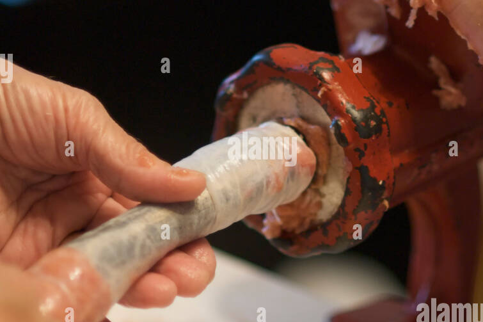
What's the z-distance of the sausage stuffing tube from the camera?
[A] 103 cm
[B] 52 cm
Answer:
[B] 52 cm
